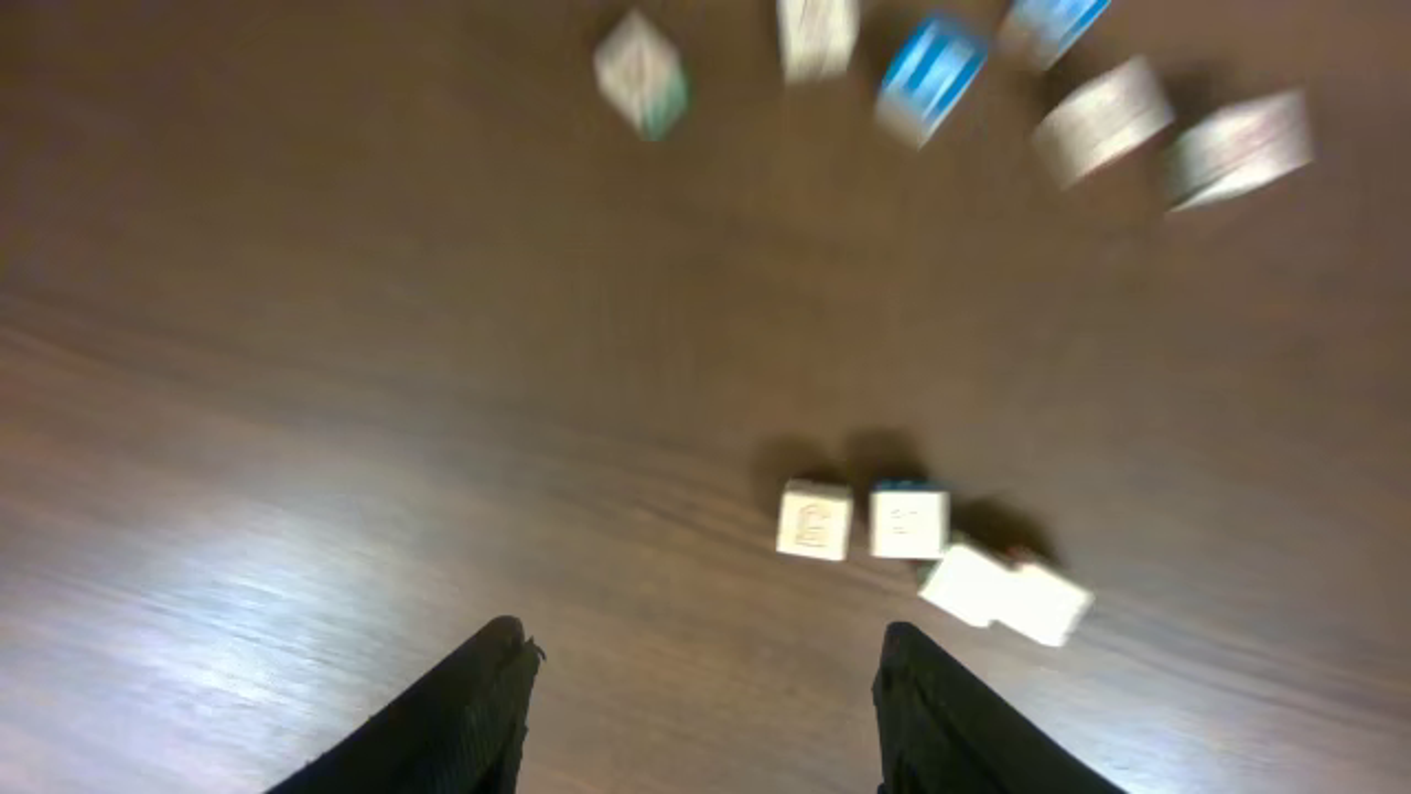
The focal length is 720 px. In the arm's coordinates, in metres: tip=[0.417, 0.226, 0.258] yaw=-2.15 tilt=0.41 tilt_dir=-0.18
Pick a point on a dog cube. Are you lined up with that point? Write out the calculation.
Dog cube: pixel (633, 62)
Where the gripper would land: (790, 438)
Error right in the image ≈ -0.071 m
Error up in the image ≈ 0.174 m
Image right, in the arm's axes = (cos(yaw), sin(yaw)) = (cos(-2.15), sin(-2.15)) = (-0.547, -0.837)
Image up, in the arm's axes = (-sin(yaw), cos(yaw)) = (0.837, -0.547)
Move = error right · image right + error up · image up = -0.071 · (-0.547, -0.837) + 0.174 · (0.837, -0.547) = (0.184, -0.036) m
Goal = tip + move = (0.417, 0.226) + (0.184, -0.036) = (0.601, 0.190) m
Distance to move = √(0.184² + (-0.036)²) = 0.187 m
Lined up (within 0.02 m)? 0.187 ≥ 0.02, so no
